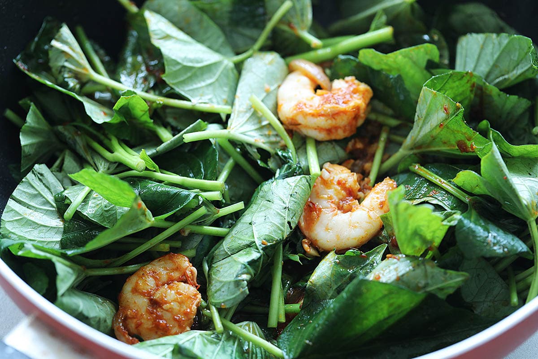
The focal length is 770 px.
* **the green stem near (x=162, y=98) width, estimated (centimetres):** 0.4
* **object width the shrimp near (x=342, y=211) (centimetres):** 4.5
* **the green stem near (x=162, y=98) major axis length (centimetres):** 6.8
* **the shrimp near (x=342, y=211) depth (centimetres):** 32.5
